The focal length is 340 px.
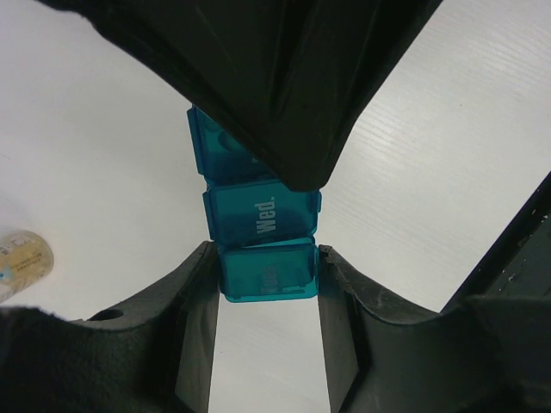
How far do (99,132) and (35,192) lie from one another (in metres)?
0.090

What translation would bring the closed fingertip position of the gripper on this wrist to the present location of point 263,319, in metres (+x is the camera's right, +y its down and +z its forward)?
(-0.009, 0.084, 0.161)

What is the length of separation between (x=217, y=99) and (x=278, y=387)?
0.325m

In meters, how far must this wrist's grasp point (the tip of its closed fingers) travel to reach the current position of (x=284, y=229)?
0.028

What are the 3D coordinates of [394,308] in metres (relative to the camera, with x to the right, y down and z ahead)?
(0.027, 0.023, 0.077)

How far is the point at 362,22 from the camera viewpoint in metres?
0.070

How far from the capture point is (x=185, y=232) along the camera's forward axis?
0.296m

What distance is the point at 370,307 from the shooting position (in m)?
0.078

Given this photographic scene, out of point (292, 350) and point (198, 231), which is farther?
point (292, 350)

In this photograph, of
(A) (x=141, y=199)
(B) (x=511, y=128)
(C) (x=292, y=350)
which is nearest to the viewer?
(B) (x=511, y=128)

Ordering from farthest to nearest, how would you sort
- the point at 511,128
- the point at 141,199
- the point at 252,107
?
the point at 141,199 → the point at 511,128 → the point at 252,107

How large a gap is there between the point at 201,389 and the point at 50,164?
27.9 cm

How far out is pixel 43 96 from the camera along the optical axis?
0.918 feet

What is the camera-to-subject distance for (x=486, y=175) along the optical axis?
0.253 m

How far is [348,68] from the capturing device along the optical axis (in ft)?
0.258

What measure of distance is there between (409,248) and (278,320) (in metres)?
0.132

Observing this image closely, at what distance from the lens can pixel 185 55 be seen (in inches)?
2.37

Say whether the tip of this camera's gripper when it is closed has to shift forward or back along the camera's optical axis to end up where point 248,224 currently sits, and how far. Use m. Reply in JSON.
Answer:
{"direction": "back", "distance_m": 0.026}

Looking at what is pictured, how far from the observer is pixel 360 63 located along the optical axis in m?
0.078

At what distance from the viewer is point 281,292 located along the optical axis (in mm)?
133

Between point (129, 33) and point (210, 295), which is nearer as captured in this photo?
point (129, 33)

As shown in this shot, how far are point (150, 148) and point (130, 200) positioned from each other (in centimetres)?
5.1

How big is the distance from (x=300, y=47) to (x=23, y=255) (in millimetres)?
331

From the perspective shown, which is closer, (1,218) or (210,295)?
(210,295)

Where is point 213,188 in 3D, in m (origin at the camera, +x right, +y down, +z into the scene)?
(-0.022, -0.007, 0.118)

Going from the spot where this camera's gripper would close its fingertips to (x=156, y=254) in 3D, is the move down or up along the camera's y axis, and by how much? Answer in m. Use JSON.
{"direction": "down", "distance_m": 0.024}

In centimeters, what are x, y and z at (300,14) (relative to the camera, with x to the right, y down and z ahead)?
(0.4, -3.6, 6.2)
